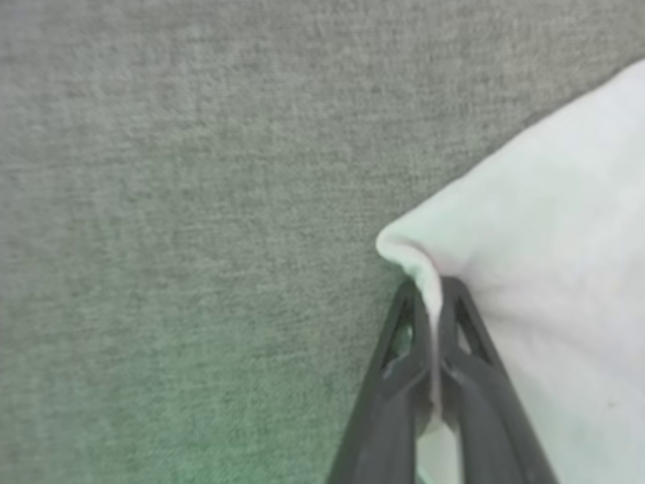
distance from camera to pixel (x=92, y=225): 99 mm
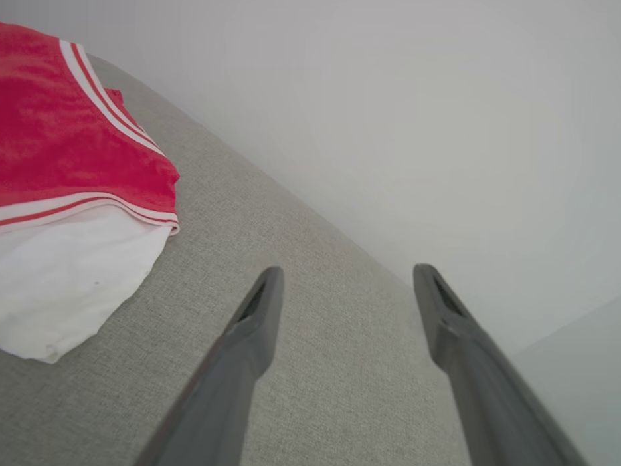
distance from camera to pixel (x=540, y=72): 434 mm
